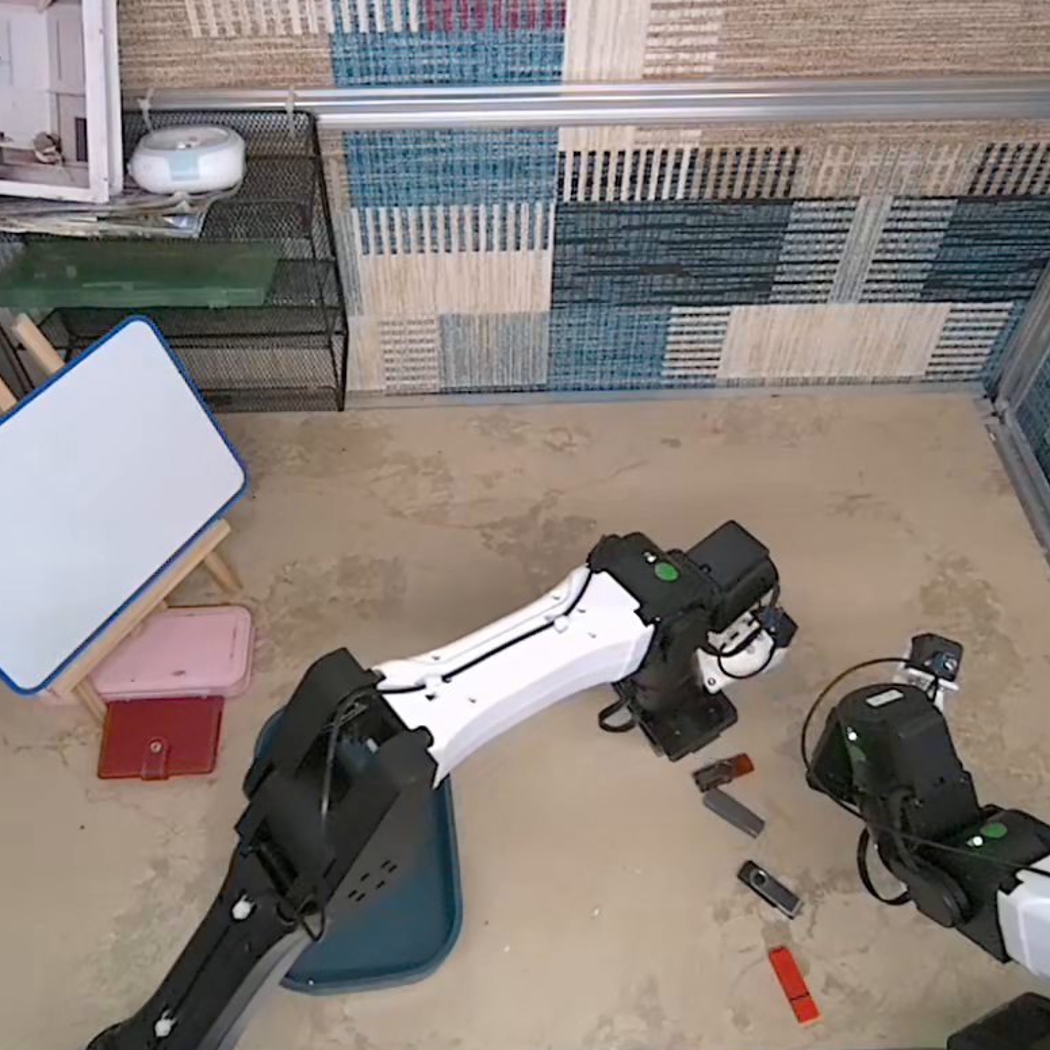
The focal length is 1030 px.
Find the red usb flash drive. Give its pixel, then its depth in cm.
(786, 974), 82.9 cm
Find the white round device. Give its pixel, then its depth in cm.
(187, 158), 88.6 cm
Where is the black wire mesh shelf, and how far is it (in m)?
(290, 357), 1.218 m
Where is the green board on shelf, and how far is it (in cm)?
(41, 275), 101.1 cm
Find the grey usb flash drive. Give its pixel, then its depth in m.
(716, 800), 0.912 m
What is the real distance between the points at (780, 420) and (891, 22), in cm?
44.3
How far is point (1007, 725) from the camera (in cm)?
96.2
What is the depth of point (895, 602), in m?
1.06
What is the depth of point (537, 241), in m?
1.12
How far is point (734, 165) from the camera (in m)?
1.05
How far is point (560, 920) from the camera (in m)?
0.85
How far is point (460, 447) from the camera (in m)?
1.20
